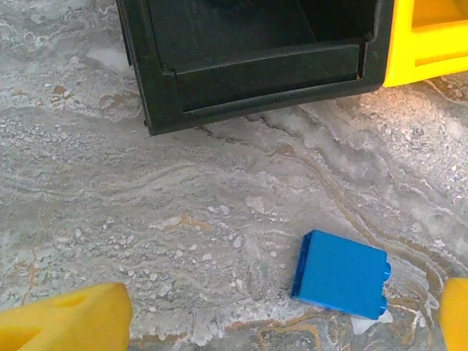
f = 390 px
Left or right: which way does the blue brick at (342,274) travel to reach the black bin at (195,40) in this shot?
left

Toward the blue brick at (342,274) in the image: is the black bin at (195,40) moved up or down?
down

